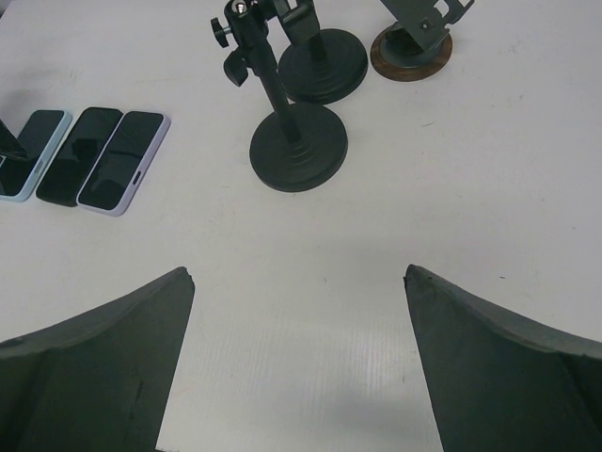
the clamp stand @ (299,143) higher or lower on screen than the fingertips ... higher
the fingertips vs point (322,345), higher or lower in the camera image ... higher
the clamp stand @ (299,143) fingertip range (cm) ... 27.1
